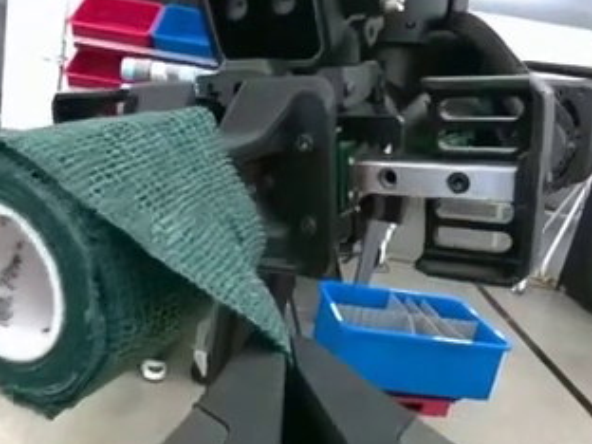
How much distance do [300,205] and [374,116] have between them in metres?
0.037

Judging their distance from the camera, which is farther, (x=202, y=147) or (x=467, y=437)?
(x=467, y=437)

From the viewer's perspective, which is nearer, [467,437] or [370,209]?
[370,209]

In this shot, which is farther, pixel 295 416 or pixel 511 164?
pixel 511 164

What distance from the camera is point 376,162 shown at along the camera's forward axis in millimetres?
189

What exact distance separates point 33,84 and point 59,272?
4794 millimetres

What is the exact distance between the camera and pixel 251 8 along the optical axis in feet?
0.706

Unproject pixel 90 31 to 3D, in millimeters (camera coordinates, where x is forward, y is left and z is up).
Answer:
(3625, 1241, 1148)

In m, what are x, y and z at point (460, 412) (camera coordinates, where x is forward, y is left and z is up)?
(2.606, -0.680, -0.800)

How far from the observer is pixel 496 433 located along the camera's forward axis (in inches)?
98.20

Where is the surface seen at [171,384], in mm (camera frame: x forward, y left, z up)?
(2296, 480, -625)

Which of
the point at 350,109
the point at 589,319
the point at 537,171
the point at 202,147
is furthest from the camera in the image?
the point at 589,319

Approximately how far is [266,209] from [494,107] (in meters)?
0.072

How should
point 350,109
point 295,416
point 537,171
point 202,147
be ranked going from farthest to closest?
point 350,109
point 537,171
point 202,147
point 295,416

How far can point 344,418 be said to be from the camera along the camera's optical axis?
0.241 feet

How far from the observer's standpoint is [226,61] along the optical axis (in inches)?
8.70

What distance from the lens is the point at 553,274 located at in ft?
15.192

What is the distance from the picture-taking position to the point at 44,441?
1.824 metres

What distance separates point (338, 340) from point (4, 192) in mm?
1801

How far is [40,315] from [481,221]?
0.125 m

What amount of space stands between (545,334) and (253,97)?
3.876 meters

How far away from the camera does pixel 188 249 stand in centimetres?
10.6

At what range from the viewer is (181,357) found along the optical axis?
2.505m
